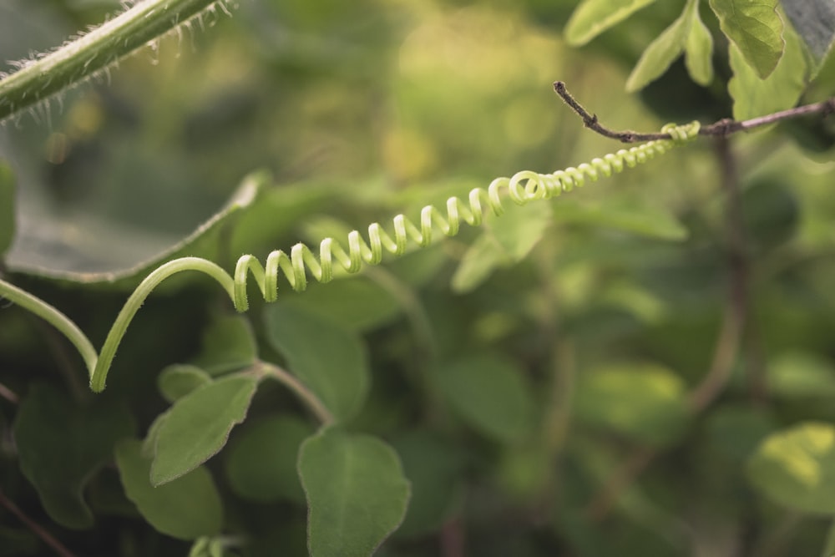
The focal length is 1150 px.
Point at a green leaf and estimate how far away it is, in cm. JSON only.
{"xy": [66, 448], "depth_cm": 23.2}
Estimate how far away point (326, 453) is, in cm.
21.5
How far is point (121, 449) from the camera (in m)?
0.226
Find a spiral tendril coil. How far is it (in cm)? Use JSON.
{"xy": [437, 219], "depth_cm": 21.2}
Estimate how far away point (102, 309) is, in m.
0.254
